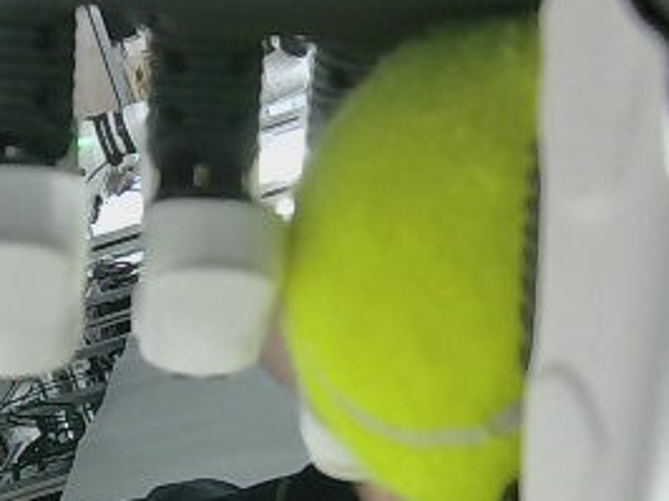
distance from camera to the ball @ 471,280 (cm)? 10.8cm
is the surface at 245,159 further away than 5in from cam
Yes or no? yes
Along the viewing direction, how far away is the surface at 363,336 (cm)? 11.5cm
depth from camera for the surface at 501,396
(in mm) 110mm
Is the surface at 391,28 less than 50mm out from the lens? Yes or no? no
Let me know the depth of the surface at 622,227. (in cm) 8.2cm
